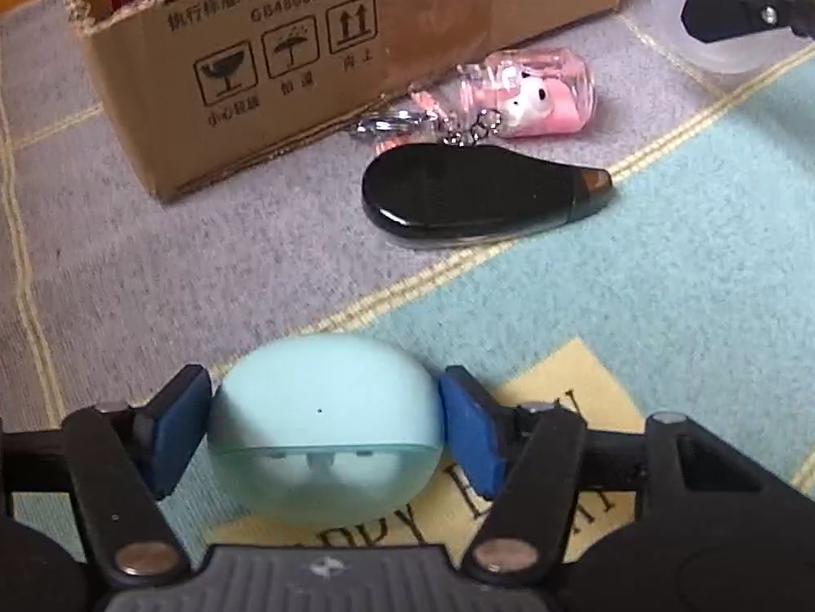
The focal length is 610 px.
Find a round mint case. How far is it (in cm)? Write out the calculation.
Pixel: (326, 428)
Opposite edges: (208, 430), (443, 430)
Apparent span = 443 − 208 = 235 px
Physical span ≈ 5.4 cm
Depth = focal length × physical span ÷ apparent span = 610 × 5.4 ÷ 235 = 14.0 cm
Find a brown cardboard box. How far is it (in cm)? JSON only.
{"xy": [217, 74], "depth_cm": 19.1}
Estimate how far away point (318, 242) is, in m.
0.202
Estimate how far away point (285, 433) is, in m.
0.129
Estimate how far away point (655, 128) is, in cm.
22.7
